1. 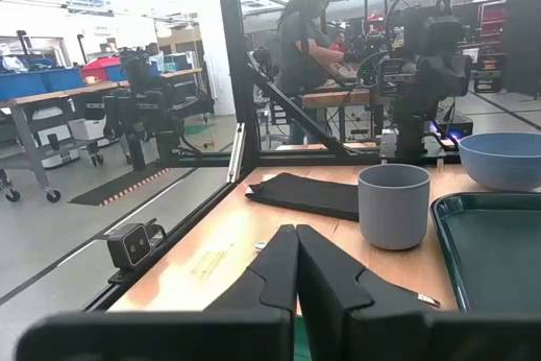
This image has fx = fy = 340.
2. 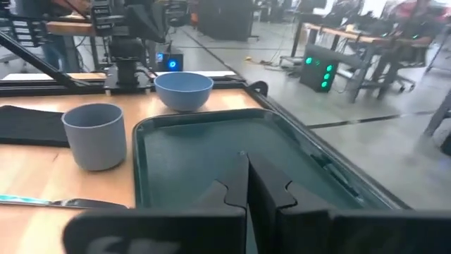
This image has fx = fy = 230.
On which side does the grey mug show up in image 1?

right

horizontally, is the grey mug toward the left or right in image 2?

left

